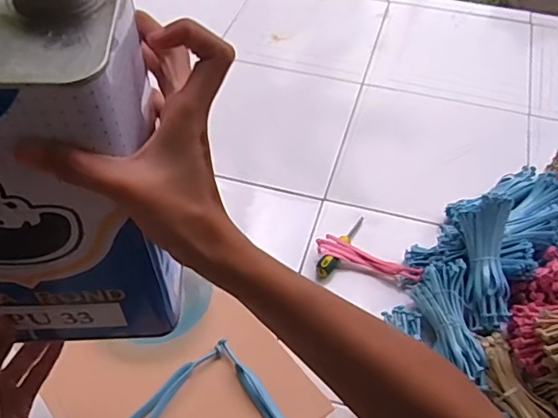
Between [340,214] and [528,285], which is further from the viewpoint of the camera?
[340,214]

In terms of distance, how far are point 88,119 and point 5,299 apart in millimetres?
179

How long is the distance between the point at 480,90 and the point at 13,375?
1.22 m

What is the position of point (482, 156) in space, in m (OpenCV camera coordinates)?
(0.513, -0.126, 1.305)

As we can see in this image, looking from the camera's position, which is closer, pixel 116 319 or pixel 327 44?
pixel 116 319

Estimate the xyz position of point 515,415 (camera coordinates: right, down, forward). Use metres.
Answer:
(0.343, 0.301, 0.721)

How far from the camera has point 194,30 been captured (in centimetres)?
26.4

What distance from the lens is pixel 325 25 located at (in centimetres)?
145.1

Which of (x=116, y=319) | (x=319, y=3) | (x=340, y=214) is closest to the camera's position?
(x=116, y=319)

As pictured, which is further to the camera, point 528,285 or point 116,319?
point 528,285

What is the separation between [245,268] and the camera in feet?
0.95

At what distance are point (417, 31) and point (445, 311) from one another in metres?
0.89

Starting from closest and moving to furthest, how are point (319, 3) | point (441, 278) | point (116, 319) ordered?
point (116, 319) < point (441, 278) < point (319, 3)

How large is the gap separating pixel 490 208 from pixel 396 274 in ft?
0.62

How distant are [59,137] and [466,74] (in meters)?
1.28

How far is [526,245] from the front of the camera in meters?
0.83

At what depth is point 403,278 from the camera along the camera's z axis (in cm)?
89.5

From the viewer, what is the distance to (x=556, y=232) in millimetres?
837

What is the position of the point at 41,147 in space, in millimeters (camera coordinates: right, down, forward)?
(-104, -26, 230)

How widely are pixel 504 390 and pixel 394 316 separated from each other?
19.5cm

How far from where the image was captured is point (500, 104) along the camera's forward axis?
4.040 ft

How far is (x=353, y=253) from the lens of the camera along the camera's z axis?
0.91m

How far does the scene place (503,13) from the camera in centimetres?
142.0
